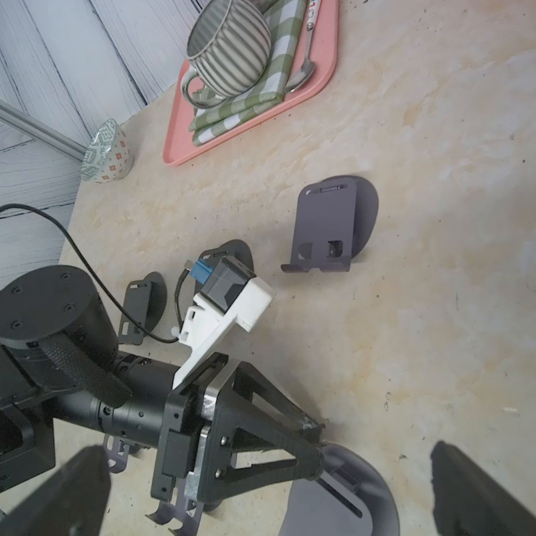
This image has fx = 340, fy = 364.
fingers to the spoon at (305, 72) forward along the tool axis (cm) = 36
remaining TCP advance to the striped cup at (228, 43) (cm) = 38
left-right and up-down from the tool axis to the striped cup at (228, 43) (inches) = left 2, up 5
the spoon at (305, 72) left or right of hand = right
